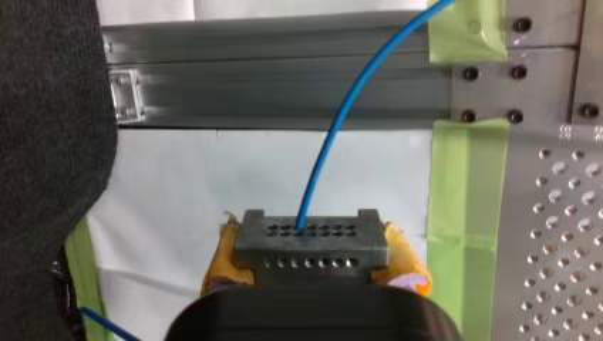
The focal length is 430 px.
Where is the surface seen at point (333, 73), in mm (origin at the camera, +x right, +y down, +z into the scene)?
(24, -87, 339)

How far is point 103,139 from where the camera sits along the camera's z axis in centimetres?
41.0

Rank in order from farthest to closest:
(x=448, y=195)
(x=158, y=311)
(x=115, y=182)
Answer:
1. (x=158, y=311)
2. (x=115, y=182)
3. (x=448, y=195)

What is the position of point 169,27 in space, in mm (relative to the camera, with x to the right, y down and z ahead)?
(-117, -135, 376)

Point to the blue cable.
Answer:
[349,107]

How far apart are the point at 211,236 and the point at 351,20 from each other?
24.5 cm

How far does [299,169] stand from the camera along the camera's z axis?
14.42 inches

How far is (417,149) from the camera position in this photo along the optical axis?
32.4 centimetres

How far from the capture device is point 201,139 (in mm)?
395

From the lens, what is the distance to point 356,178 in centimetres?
34.9

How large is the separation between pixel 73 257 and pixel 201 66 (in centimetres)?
30.3

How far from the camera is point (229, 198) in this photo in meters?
0.41

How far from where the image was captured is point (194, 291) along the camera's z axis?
46.5cm

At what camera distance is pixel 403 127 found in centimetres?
32.5

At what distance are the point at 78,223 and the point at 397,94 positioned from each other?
0.39 metres

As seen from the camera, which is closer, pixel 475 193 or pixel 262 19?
pixel 475 193

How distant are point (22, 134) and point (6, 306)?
0.725ft

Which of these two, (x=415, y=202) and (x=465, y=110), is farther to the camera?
(x=415, y=202)

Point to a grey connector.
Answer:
[310,239]
